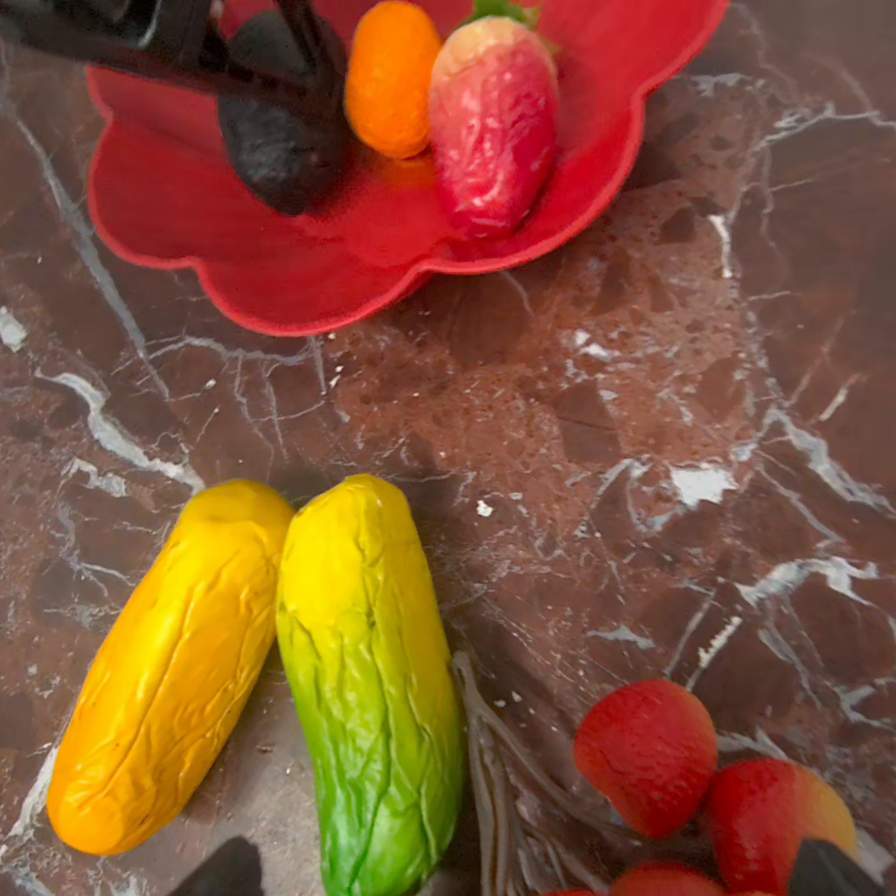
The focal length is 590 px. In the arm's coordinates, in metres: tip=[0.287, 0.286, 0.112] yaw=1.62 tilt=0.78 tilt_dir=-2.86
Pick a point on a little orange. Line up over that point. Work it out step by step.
Little orange: pixel (392, 52)
Where the gripper would land: (576, 795)
Gap right in the picture: about -0.059 m
Gap up in the picture: about 0.248 m
Picture right, in the arm's axes = (cos(yaw), sin(yaw)) = (cos(1.62), sin(1.62)) = (-0.049, 0.999)
Picture up, in the arm's axes = (-sin(yaw), cos(yaw)) = (-0.999, -0.049)
Move = gap right * picture right + gap up * picture up = -0.059 * (-0.049, 0.999) + 0.248 * (-0.999, -0.049) = (-0.245, -0.071) m
New position = tip + move = (0.287, 0.286) + (-0.245, -0.071) = (0.042, 0.215) m
Length of the move = sqrt((-0.245)^2 + (-0.071)^2) = 0.255 m
Lined up before the move (within 0.02 m)? 0.255 >= 0.02, so no
